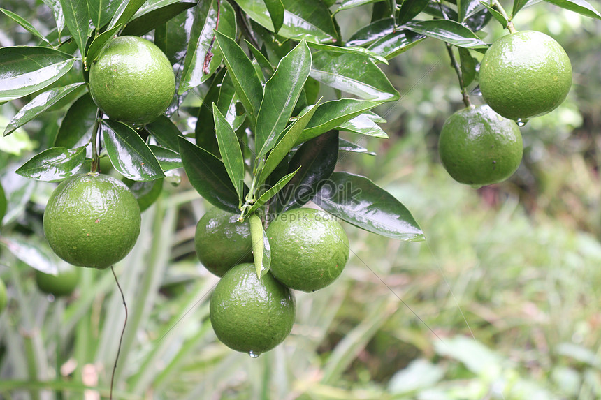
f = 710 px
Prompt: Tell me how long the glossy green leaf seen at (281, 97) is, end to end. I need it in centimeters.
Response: 8.1

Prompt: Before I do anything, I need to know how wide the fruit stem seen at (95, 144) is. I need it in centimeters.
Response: 0.4

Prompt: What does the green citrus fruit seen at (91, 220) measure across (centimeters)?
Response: 6.4

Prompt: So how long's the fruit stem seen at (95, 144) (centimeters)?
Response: 4.4

